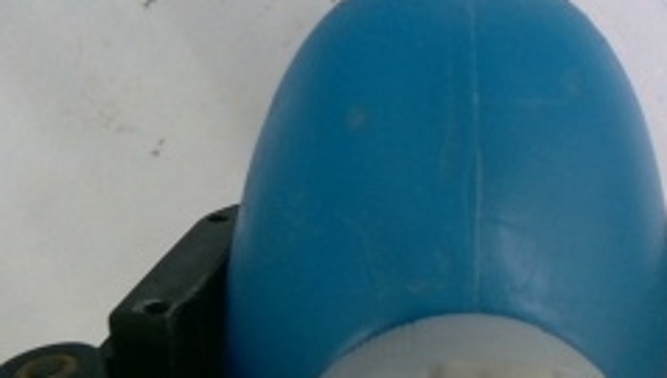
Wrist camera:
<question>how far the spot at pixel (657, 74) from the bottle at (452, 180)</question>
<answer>17.6 centimetres</answer>
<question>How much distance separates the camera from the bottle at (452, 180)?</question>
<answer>7.1 centimetres</answer>
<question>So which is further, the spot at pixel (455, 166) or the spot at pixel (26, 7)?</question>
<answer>The spot at pixel (26, 7)</answer>
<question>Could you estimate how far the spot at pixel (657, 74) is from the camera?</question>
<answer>20.8 centimetres</answer>
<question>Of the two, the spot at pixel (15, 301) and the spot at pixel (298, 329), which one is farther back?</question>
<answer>The spot at pixel (15, 301)</answer>
